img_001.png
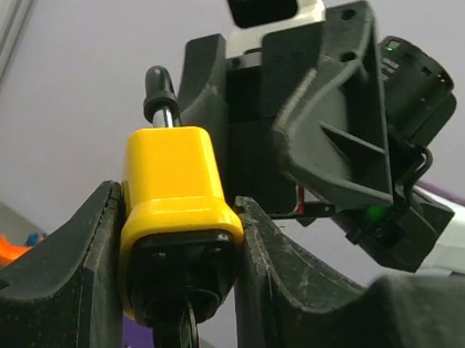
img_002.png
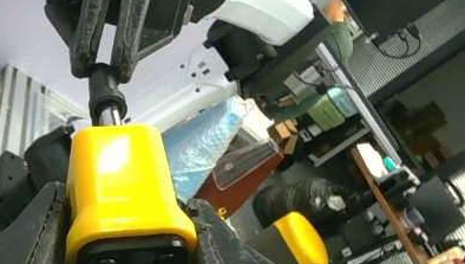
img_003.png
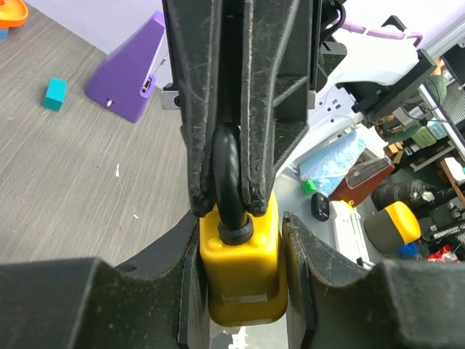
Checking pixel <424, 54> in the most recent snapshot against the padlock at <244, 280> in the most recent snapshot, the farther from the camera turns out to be pixel <424, 54> in the most recent snapshot.
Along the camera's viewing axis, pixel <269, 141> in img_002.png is 1054 millimeters out.
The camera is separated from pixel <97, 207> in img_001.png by 121 millimeters.
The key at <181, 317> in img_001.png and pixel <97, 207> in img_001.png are 35 millimeters apart.
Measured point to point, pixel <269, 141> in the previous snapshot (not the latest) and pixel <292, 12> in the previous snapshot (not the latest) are 548 millimeters apart.
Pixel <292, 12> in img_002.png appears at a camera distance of 523 millimeters.
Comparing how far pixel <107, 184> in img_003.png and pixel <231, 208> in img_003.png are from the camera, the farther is pixel <107, 184> in img_003.png.
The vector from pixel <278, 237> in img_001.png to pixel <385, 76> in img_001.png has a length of 233 millimeters.
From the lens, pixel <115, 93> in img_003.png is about 604 millimeters away.
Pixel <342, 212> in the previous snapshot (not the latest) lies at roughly 3543 millimeters from the camera.
